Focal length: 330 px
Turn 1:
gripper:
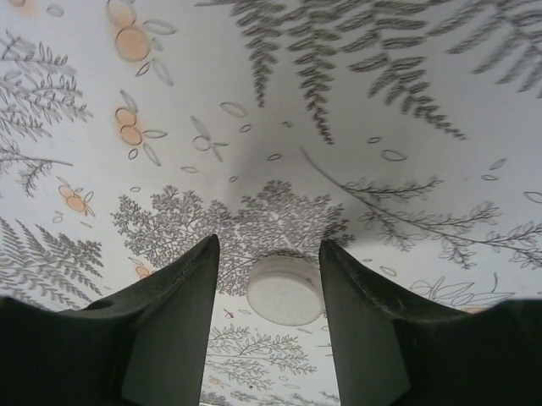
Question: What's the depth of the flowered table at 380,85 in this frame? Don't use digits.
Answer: One hundred five millimetres.

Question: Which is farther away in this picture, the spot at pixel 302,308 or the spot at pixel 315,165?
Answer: The spot at pixel 302,308.

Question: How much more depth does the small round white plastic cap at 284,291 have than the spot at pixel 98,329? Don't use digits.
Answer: One hundred thirteen millimetres.

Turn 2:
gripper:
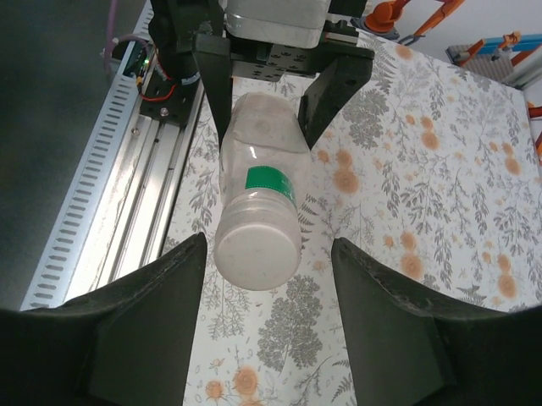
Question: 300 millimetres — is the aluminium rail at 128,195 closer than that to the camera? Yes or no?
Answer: No.

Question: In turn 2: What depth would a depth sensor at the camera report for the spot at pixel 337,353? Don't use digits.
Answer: Four hundred fifty-three millimetres.

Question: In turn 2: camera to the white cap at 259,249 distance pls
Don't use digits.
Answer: One hundred forty-six millimetres.

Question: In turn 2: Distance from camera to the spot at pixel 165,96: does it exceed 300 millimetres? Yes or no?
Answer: Yes.

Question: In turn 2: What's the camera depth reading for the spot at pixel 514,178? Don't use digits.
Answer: Six hundred seventy-seven millimetres.

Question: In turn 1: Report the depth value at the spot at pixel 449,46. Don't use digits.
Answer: Ninety-five millimetres.

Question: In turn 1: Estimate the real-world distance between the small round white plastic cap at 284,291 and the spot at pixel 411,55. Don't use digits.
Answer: One hundred thirteen millimetres.

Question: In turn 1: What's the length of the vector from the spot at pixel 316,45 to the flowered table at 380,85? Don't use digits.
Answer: Twenty-four millimetres.

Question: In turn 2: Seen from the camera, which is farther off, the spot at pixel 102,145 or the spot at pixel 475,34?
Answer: The spot at pixel 475,34.

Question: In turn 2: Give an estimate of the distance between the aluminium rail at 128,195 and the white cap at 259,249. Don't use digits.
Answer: Three hundred fifty-six millimetres.

